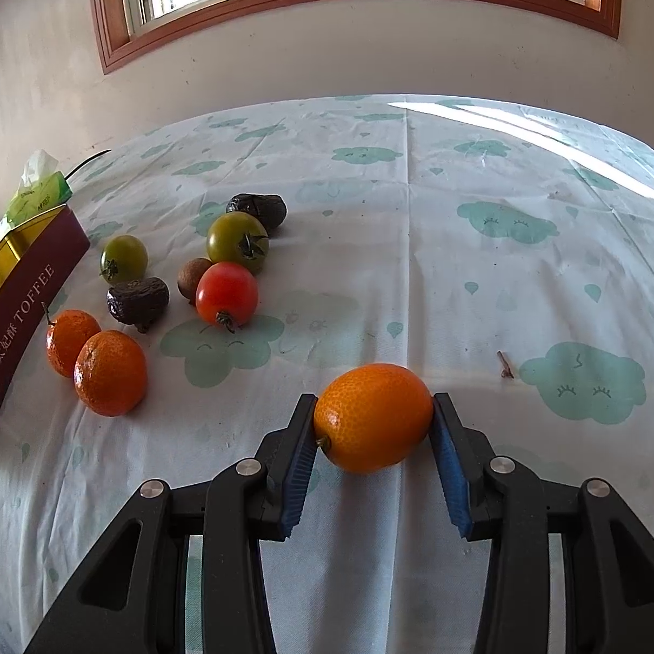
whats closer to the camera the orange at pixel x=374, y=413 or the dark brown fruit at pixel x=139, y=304 The orange
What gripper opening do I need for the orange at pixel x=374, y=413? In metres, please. 0.039 m
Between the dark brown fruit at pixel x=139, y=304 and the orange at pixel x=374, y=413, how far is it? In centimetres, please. 13.8 cm
